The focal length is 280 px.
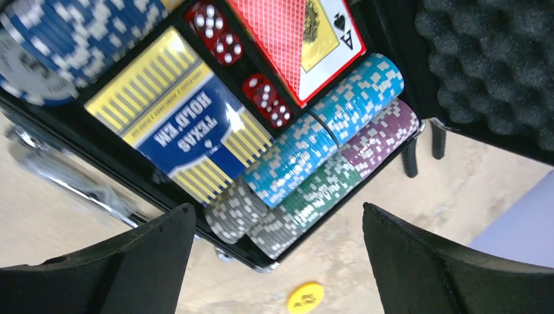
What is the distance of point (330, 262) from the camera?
1.154ft

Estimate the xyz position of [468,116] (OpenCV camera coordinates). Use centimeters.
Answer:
(15.1, -3.6, 22.7)

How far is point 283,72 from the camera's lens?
0.619 feet

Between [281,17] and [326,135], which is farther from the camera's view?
[326,135]

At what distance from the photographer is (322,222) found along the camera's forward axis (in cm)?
25.6

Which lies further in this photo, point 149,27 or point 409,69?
point 409,69

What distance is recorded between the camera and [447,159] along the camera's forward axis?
1.176 ft

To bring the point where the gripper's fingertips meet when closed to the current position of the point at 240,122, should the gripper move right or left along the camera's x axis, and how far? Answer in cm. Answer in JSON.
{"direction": "left", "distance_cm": 2.5}

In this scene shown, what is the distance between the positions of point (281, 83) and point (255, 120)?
0.119 feet

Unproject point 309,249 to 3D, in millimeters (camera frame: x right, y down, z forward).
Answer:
(31, 101, 324)

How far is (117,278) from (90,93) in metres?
0.12

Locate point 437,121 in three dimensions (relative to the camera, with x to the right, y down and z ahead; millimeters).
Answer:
(138, -35, 252)

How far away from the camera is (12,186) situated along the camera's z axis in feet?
0.58

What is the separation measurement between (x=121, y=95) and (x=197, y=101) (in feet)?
0.13

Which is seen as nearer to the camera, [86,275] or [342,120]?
[86,275]

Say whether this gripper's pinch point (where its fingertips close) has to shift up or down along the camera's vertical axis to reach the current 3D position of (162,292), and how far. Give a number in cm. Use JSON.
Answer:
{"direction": "down", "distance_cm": 2.2}

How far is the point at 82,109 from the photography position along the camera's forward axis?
0.498 feet

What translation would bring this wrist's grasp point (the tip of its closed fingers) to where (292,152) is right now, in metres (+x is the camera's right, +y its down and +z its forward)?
(0.009, -0.032, 0.054)

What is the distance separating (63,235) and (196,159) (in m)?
0.12

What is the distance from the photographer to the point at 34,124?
0.14 metres

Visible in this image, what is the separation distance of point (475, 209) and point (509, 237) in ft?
0.39

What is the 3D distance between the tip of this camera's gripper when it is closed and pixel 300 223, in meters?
0.09

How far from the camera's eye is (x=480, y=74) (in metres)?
0.19

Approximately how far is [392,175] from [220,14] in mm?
254

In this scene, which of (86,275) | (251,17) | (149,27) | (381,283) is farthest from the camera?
(251,17)

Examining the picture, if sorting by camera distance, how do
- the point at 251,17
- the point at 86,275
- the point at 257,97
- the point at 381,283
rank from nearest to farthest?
the point at 86,275, the point at 381,283, the point at 251,17, the point at 257,97

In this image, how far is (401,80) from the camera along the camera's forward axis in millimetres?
208
